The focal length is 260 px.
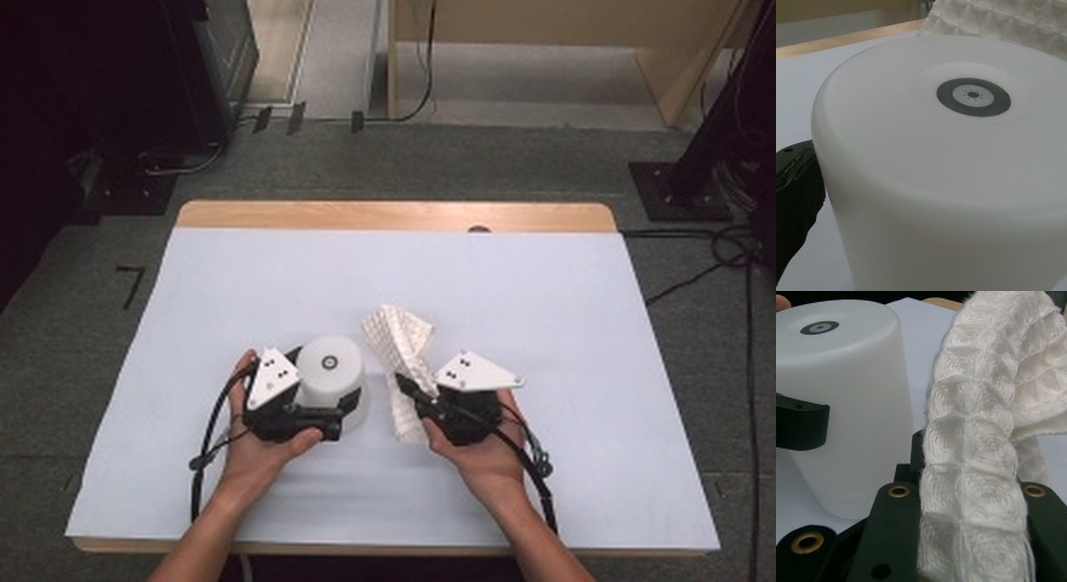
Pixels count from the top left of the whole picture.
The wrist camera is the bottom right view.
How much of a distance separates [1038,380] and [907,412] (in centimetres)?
7.9

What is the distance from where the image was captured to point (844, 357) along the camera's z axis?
0.122 m

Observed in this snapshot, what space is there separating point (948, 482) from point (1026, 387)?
78 millimetres

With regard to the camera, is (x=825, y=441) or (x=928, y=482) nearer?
(x=928, y=482)

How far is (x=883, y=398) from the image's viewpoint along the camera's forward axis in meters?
0.144

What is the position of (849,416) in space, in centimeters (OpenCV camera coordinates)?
(-3.7, -1.0, 13.9)

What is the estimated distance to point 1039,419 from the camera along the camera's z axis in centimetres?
11.4

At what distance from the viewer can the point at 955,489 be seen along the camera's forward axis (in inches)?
2.64

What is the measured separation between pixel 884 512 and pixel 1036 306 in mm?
99

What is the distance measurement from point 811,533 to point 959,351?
6.8cm

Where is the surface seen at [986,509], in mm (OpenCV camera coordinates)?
(16, 18, 63)

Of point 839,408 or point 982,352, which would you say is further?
point 839,408

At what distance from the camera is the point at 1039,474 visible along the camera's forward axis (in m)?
0.147

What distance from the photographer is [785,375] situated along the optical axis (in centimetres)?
12.2

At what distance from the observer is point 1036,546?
61 mm

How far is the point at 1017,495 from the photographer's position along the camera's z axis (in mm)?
66

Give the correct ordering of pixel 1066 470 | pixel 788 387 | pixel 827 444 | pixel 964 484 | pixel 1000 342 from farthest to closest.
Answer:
1. pixel 1066 470
2. pixel 827 444
3. pixel 788 387
4. pixel 1000 342
5. pixel 964 484
